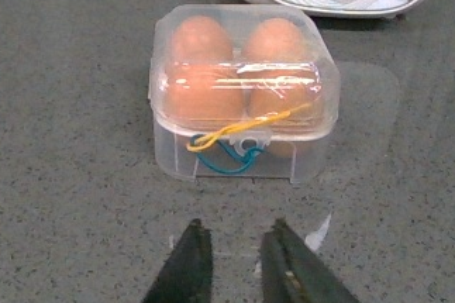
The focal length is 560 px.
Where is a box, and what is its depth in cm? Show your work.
Position in the image: (245, 81)
Opposite edges: (149, 90), (338, 95)
Size in the image = sqrt((338 - 149)**2 + (95 - 90)**2) = 189 px
True size ~ 9.9 cm
Distance = focal length * true size / size in the image = 560 * 9.9 / 189 = 29.3 cm
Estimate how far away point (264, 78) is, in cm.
28.7
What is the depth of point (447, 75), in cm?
43.2
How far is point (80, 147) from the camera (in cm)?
33.1
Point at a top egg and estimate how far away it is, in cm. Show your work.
Position in the image: (199, 41)
Opposite edges: (171, 39), (231, 39)
Size in the image = 231 - 171 = 60 px
True size ~ 3.6 cm
Distance = focal length * true size / size in the image = 560 * 3.6 / 60 = 33.6 cm
